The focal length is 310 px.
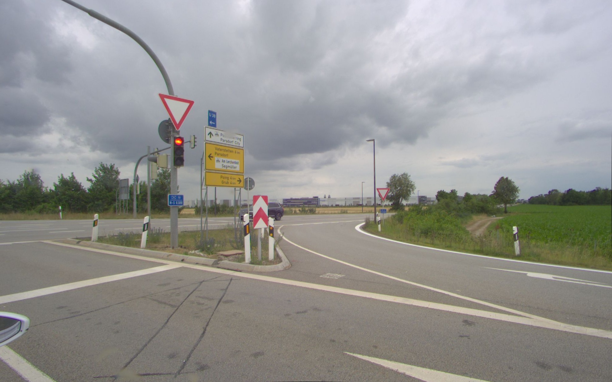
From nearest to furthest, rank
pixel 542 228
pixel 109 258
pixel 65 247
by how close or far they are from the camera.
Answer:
pixel 109 258, pixel 65 247, pixel 542 228

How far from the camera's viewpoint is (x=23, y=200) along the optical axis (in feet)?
120

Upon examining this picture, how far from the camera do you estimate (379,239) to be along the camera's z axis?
15586 millimetres

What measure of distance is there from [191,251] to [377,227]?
17144mm

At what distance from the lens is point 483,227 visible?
153 ft

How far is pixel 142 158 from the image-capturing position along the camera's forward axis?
2965 centimetres

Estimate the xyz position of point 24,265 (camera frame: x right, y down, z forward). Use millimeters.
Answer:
(-6559, 1529, 7266)

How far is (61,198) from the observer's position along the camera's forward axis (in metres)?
38.5

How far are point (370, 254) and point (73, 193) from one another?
4175 cm

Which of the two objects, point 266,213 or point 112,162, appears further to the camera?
point 112,162

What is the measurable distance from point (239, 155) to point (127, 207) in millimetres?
31642

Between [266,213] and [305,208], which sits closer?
[266,213]

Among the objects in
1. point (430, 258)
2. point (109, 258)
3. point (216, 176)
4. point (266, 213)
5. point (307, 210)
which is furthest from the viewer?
point (307, 210)

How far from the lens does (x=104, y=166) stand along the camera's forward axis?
1613 inches

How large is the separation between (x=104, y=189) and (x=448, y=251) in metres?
41.7

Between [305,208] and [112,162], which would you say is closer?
[112,162]

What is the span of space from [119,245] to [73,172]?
3770 centimetres

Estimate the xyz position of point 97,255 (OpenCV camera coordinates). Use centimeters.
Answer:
(-579, 156, 867)

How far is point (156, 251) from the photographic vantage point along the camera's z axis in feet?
28.7

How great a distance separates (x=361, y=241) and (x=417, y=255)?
440 centimetres

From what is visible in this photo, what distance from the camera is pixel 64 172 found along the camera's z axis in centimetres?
3889

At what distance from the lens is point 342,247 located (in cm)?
1157

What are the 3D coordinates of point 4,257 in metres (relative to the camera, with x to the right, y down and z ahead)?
(-7.94, 1.53, 8.24)
